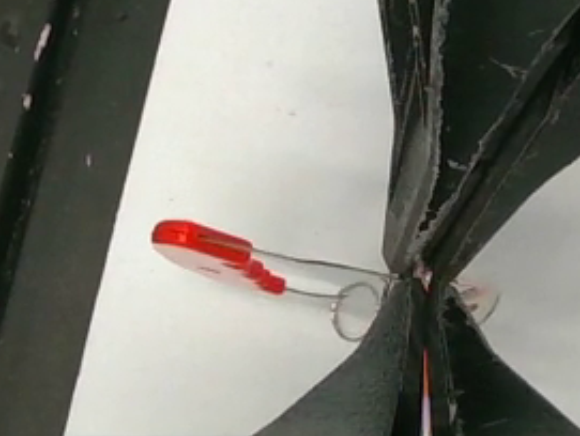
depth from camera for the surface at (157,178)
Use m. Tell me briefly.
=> The surface at (157,178) sits 0.345 m from the camera.
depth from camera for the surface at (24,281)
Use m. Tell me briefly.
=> The surface at (24,281) sits 0.339 m from the camera.
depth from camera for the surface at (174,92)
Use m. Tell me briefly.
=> The surface at (174,92) sits 0.350 m from the camera.
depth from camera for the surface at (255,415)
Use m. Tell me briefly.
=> The surface at (255,415) sits 0.332 m from the camera.
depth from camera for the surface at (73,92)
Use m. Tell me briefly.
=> The surface at (73,92) sits 0.353 m from the camera.
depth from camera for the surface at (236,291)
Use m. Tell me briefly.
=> The surface at (236,291) sits 0.339 m from the camera.
